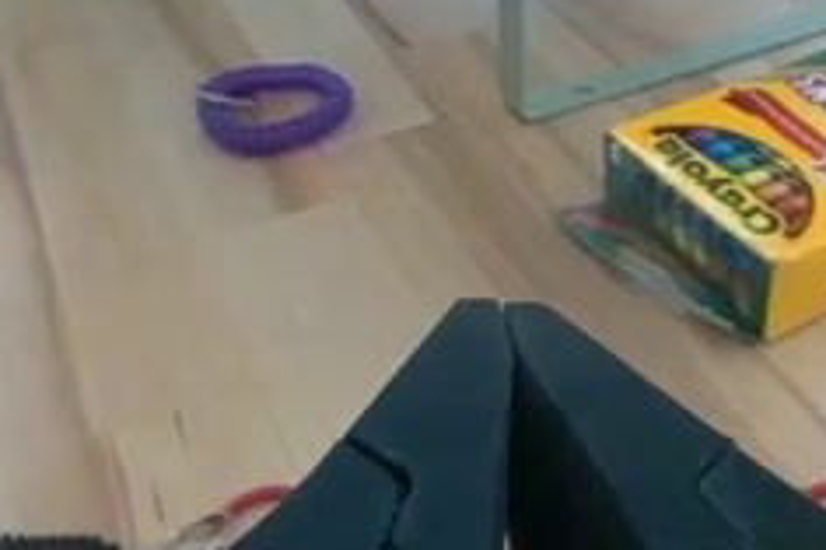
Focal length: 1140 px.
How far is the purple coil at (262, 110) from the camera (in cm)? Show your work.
Real size ≈ 5.4 cm
Edges: (197, 110), (351, 110)
Size in the image = 351 - 197 = 154 px
Depth = focal length * real size / size in the image = 1140 * 5.4 / 154 = 40.0 cm
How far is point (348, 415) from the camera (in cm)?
28.3
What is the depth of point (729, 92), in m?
0.342
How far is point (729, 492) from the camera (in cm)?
6.8
